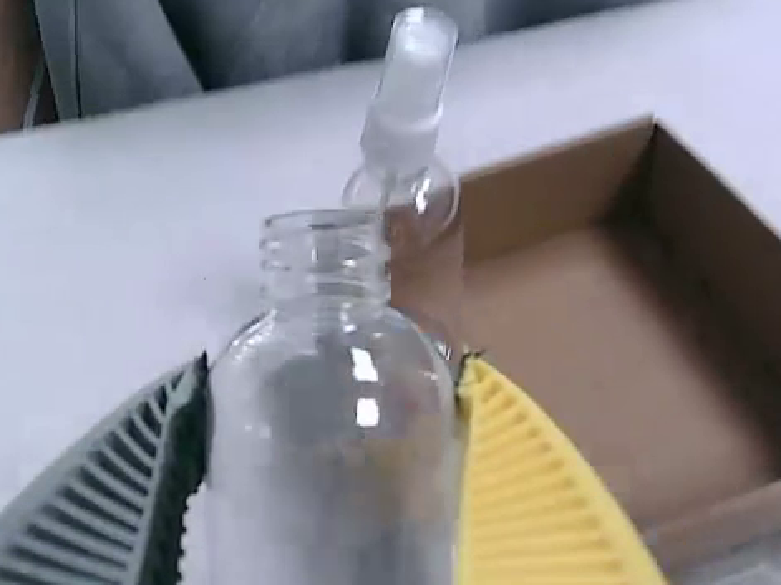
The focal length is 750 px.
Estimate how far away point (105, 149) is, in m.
0.485
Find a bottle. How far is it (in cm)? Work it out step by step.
Pixel: (335, 456)
Edge pixels: (213, 430), (456, 430)
Size in the image = 456 − 213 = 243 px
True size ≈ 3.9 cm
Distance = focal length × true size ÷ size in the image = 750 × 3.9 ÷ 243 = 12.0 cm
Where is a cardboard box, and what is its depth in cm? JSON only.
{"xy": [634, 295], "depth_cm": 34.8}
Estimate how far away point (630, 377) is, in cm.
32.3
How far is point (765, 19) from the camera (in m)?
0.466
